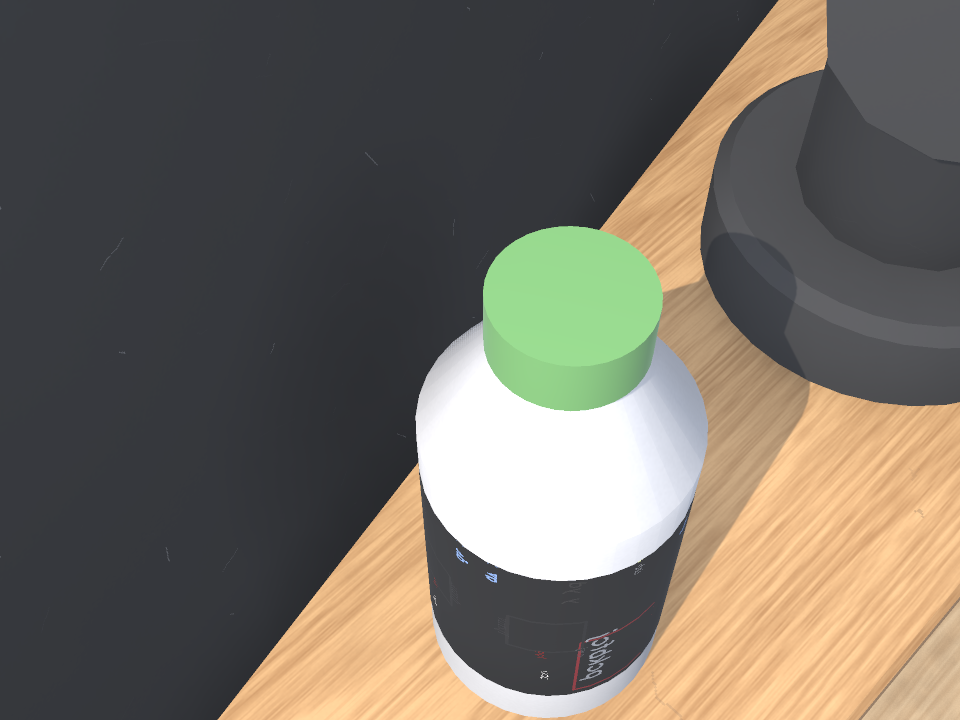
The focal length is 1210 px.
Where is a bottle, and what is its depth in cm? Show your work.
Location: (557, 475)
Edge pixels: (420, 482), (703, 460)
Size in pixels = sqrt((703 - 420)^2 + (482 - 460)^2) = 284 px
Real size ≈ 5.4 cm
Depth = focal length * real size / size in pixels = 1210 * 5.4 / 284 = 23.0 cm
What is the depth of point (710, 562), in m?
0.31
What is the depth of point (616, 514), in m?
0.21
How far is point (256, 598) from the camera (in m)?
0.28
